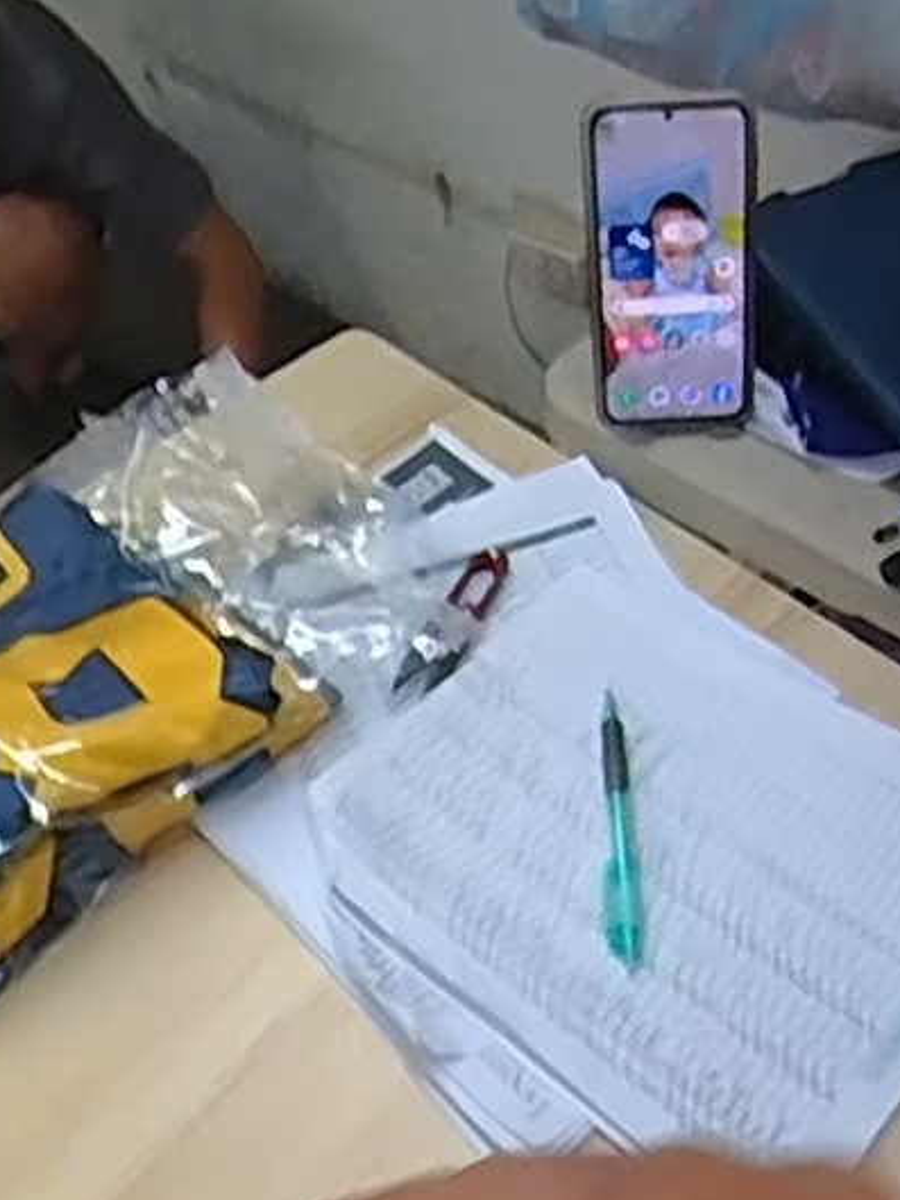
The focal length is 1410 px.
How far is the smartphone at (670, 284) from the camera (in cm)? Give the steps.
Edge pixels: (670, 101), (670, 433)
True span across the line of sight ≈ 16.5 cm
Span in the image = 433 - 101 = 332 px
Depth = focal length · true span / span in the image = 1410 · 16.5 / 332 = 70.1 cm
